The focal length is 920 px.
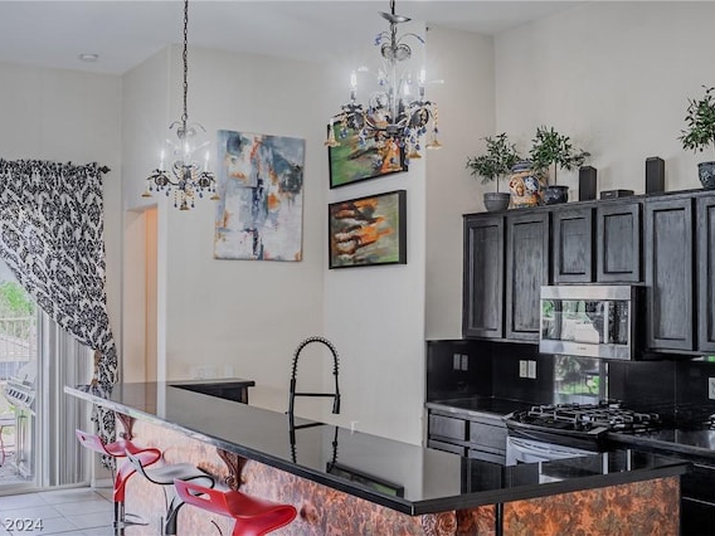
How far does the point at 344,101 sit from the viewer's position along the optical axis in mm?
6806

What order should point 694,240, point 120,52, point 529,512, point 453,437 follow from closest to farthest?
point 529,512 → point 694,240 → point 453,437 → point 120,52

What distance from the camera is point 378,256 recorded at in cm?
621

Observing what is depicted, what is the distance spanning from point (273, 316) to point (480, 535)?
420 centimetres

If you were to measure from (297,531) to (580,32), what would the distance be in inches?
138

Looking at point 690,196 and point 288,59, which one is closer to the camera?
point 690,196

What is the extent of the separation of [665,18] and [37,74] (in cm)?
464

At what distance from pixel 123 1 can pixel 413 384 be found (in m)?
2.95

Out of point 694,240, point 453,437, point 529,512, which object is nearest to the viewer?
point 529,512

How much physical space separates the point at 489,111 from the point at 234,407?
2.73 meters

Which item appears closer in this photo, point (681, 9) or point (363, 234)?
point (681, 9)

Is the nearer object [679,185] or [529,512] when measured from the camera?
[529,512]

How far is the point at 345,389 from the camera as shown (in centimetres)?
661

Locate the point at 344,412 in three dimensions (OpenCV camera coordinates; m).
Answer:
(-0.10, 1.04, 6.60)

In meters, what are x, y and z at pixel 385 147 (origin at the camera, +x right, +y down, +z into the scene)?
(0.11, -0.49, 3.71)

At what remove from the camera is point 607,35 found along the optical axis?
17.5 feet

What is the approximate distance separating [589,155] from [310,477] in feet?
10.3

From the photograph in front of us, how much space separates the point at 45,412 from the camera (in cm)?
709

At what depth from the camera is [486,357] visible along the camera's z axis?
6.12 meters

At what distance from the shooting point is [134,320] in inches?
288

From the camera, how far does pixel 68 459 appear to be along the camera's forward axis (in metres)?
7.17

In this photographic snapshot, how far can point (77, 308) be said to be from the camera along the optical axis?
23.0ft

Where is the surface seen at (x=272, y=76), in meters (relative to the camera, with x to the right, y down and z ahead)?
(-0.63, -1.42, 6.79)
